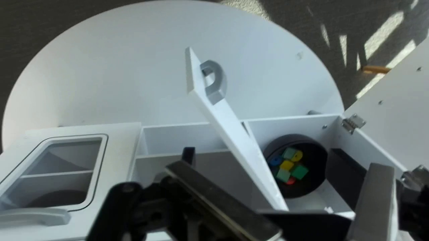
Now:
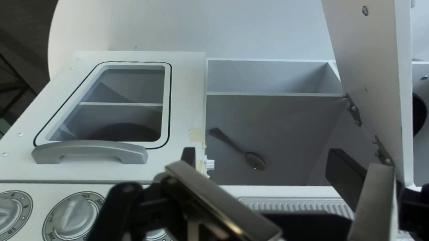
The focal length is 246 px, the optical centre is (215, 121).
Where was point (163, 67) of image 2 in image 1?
[100, 138]
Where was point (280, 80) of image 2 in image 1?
[208, 139]
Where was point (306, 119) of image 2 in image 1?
[225, 170]
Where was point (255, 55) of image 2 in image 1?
[186, 120]
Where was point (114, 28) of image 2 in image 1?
[63, 107]
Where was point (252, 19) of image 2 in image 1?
[179, 92]
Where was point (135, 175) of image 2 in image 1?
[58, 235]
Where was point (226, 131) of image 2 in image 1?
hidden
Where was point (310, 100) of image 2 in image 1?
[223, 155]
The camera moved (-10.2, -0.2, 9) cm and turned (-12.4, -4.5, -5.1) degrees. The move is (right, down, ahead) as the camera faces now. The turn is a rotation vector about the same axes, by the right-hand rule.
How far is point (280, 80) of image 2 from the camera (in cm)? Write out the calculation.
Match in image 1: (208, 139)
Lens distortion: small
With the camera's turn undone = (208, 139) rotated by (12.4, 4.5, 5.1) degrees = (228, 86)
Shift in x = 228 − 280 = -52 px
Pixels from centre = 228 − 215 = 13 px
Depth = (focal length × move right − pixels from centre × move ahead) / shift = (246 × (-10.2) − 13 × 9) / (-52) = (-2509.2 − 117) / (-52) = -2626.2 / (-52) = 50.5 cm
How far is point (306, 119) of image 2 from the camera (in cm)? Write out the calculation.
Match in image 1: (225, 170)
Lens distortion: small
With the camera's turn undone = (225, 170) rotated by (12.4, 4.5, 5.1) degrees = (242, 118)
Shift in x = 242 − 306 = -64 px
Pixels from centre = 242 − 215 = 27 px
Depth = (focal length × move right − pixels from centre × move ahead) / shift = (246 × (-10.2) − 27 × 9) / (-64) = (-2509.2 − 243) / (-64) = -2752.2 / (-64) = 43.0 cm
